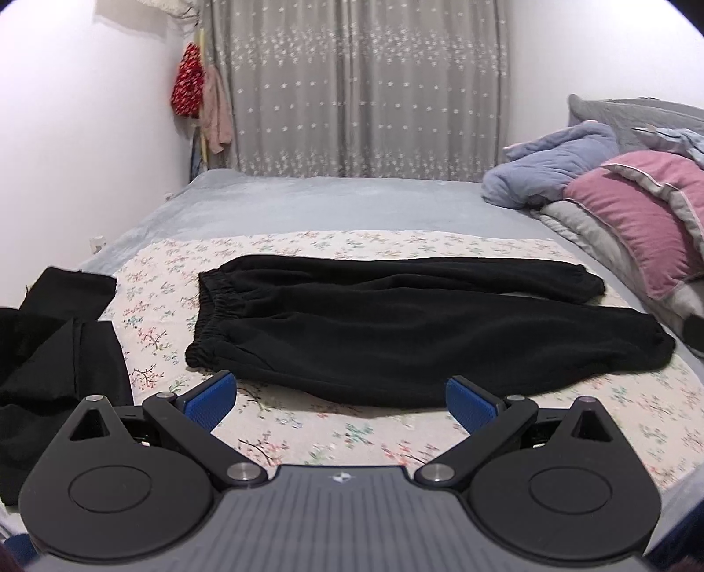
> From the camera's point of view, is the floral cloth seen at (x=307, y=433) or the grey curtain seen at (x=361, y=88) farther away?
That would be the grey curtain.
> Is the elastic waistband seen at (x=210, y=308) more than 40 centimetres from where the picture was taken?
Yes
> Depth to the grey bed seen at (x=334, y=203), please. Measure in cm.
About 111 centimetres from the camera.
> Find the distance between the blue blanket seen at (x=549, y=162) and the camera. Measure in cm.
Maybe 106 centimetres.
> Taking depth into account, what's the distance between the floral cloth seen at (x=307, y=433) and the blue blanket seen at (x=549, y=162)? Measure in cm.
Looks like 135 centimetres.
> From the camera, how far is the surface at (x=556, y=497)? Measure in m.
The surface at (x=556, y=497) sits about 0.04 metres away.
